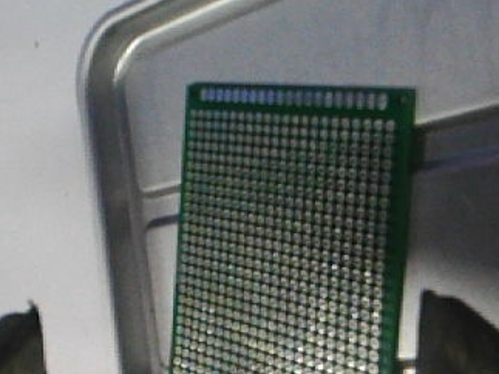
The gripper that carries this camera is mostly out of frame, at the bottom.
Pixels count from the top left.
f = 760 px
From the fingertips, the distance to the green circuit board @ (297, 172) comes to 0.06 meters.
